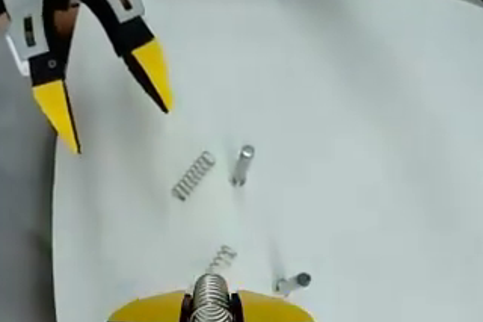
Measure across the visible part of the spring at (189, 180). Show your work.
Actual size ≈ 5.7 cm
Endpoints: (176, 197), (211, 154)
Apparent size = √((211 - 176)² + (197 - 154)²) = 55 px
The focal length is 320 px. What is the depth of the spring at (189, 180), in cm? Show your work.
Depth = focal length × actual size / apparent size = 320 × 5.7 / 55 = 33.2 cm
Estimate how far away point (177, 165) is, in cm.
32.0
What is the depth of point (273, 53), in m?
0.411
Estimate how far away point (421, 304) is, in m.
0.247
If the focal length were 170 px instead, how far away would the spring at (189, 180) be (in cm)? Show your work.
Depth = focal length × actual size / apparent size = 170 × 5.7 / 55 = 17.6 cm
